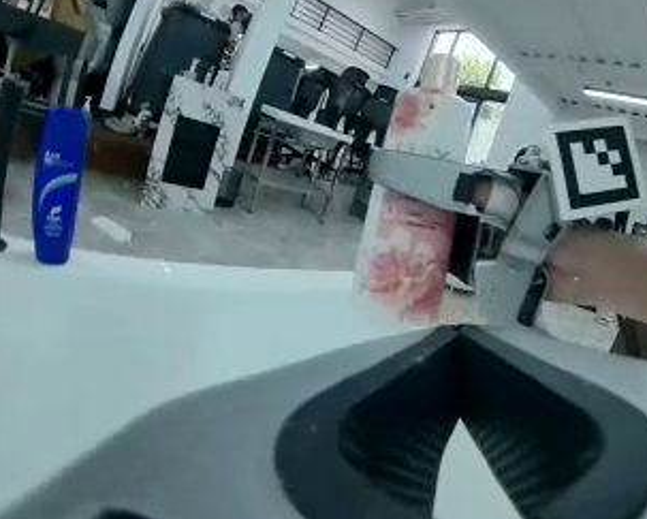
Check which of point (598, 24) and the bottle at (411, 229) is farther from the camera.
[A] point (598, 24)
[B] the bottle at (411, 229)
A
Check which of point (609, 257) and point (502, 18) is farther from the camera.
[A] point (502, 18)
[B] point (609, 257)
A
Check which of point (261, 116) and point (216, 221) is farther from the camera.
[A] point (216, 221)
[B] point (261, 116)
B
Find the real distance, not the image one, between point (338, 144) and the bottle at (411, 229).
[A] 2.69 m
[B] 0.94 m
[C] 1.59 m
A
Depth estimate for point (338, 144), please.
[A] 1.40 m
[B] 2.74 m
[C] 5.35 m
B
